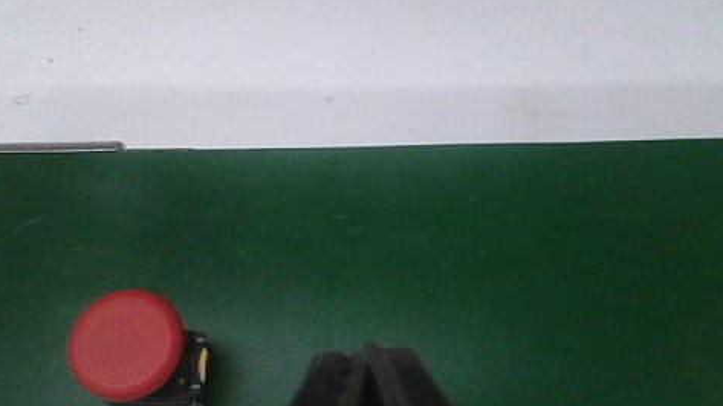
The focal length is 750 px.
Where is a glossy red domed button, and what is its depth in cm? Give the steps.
Position in the image: (126, 338)
Endpoints: (100, 396), (152, 292)
Span in pixels = sqrt((152 - 100)^2 + (396 - 292)^2) = 116 px
Physical span: about 4.1 cm
Depth = focal length * physical span / span in pixels = 750 * 4.1 / 116 = 26.5 cm
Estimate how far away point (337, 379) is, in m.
0.11
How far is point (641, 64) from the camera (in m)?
0.46
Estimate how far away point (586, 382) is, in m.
0.32
